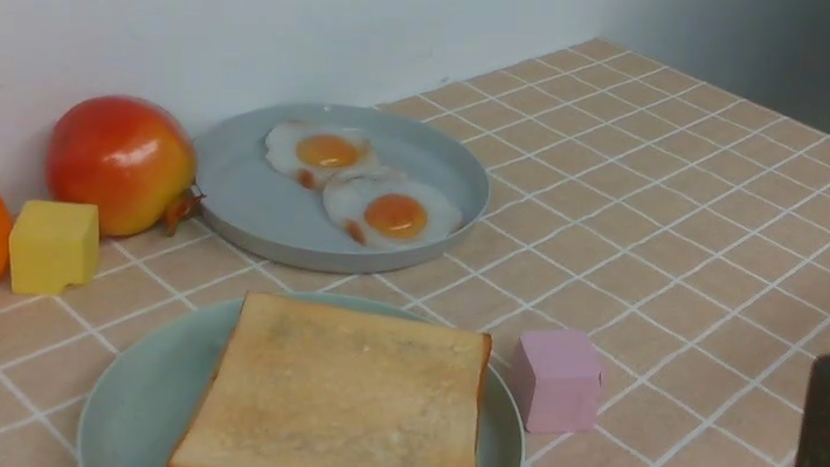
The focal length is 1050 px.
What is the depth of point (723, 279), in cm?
69.8
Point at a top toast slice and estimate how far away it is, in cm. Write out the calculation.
Pixel: (330, 440)
Opposite edges: (207, 393), (475, 443)
Size in pixels = √((475 − 207)² + (443 − 393)²) = 273 px
True size ≈ 11.6 cm
Distance = focal length × true size / size in pixels = 1050 × 11.6 / 273 = 44.6 cm
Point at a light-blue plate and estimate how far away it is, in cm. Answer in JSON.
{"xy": [153, 382], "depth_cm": 50.5}
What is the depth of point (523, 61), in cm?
92.0
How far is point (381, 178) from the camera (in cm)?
69.6
